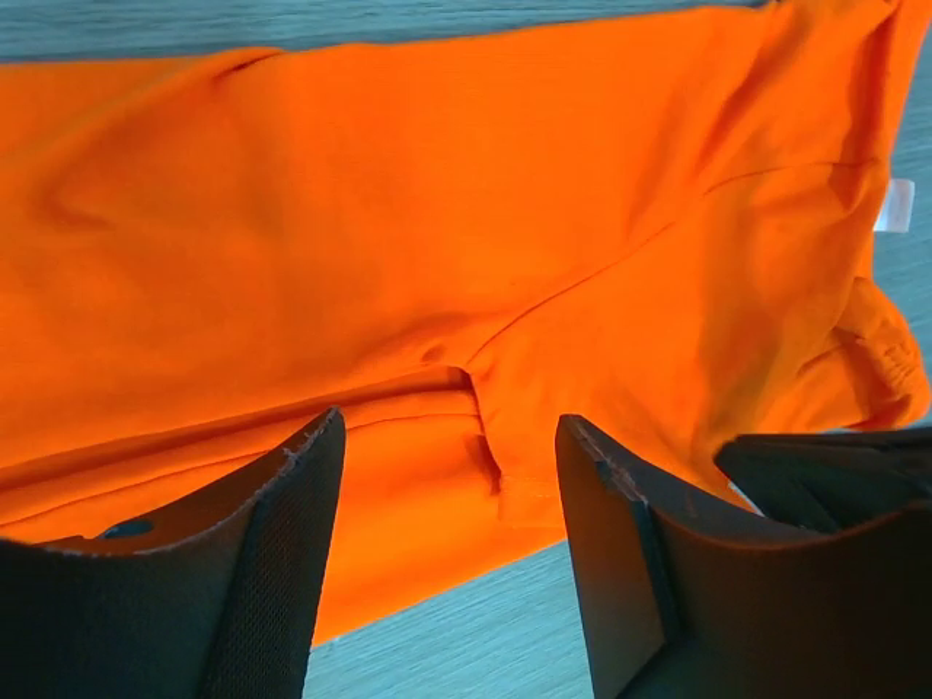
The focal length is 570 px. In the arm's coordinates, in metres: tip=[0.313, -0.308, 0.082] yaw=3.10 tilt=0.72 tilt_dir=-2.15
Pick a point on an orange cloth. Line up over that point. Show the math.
Orange cloth: at (463, 241)
Where the gripper would land: (386, 363)
Error right in the image ≈ 0.028 m
Error up in the image ≈ 0.041 m
Image right, in the arm's axes = (cos(yaw), sin(yaw)) = (cos(3.10), sin(3.10)) = (-0.999, 0.042)
Image up, in the arm's axes = (-sin(yaw), cos(yaw)) = (-0.042, -0.999)
Move = error right * image right + error up * image up = 0.028 * (-0.999, 0.042) + 0.041 * (-0.042, -0.999) = (-0.030, -0.040) m
New position = tip + move = (0.313, -0.308) + (-0.030, -0.040) = (0.283, -0.348) m
Distance to move = sqrt((-0.030)^2 + (-0.040)^2) = 0.050 m
Lined up already (within 0.02 m)? 0.050 >= 0.02, so no
